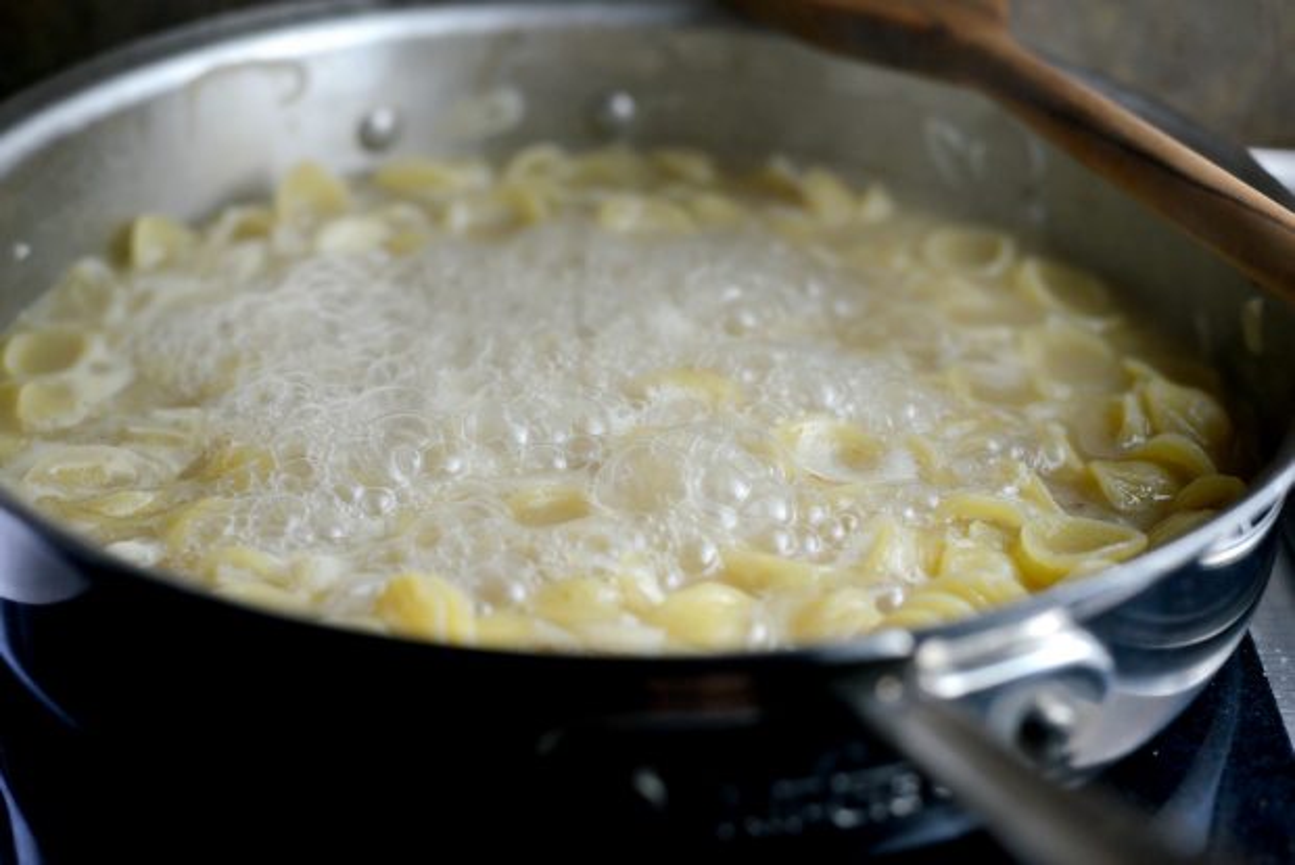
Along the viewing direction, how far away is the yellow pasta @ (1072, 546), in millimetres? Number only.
434

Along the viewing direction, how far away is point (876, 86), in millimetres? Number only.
555

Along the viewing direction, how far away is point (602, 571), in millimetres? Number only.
421

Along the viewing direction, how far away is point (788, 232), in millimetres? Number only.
539

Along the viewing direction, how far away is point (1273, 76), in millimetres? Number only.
563

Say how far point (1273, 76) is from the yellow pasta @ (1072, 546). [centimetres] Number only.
17.7

